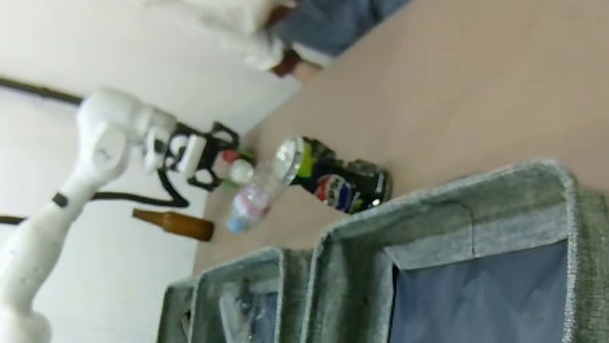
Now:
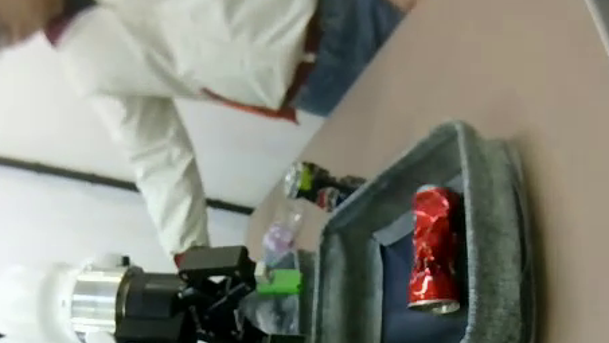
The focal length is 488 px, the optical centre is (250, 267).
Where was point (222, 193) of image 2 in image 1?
[186, 118]
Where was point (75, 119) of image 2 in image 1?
[31, 28]
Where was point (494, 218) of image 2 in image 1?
[593, 331]
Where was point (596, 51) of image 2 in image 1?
out of view
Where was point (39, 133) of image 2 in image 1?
out of view
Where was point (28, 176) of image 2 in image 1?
out of view
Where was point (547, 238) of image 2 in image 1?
out of view
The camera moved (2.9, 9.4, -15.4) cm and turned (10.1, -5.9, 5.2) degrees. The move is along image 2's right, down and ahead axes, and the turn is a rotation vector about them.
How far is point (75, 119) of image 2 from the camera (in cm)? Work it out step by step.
Same point in image 1: (31, 28)
Lens distortion: too large to triangulate
Depth by eye ≈ 175.0 cm
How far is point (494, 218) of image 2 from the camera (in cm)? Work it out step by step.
Same point in image 1: (593, 331)
Lens distortion: too large to triangulate
Depth by eye ≈ 35.5 cm
